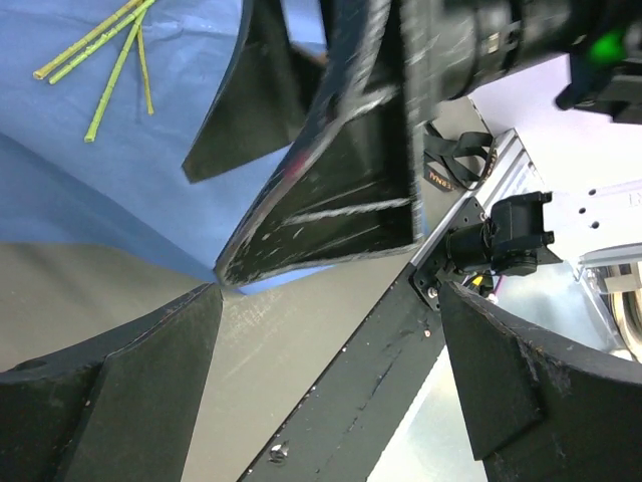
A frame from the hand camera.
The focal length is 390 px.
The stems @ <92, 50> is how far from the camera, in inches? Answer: 13.2in
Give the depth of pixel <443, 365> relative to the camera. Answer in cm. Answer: 50.7cm
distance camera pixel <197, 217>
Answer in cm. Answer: 36.1cm
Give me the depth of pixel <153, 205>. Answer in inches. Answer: 13.5in
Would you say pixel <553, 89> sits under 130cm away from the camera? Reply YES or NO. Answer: YES
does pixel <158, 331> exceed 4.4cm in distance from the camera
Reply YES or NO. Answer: YES
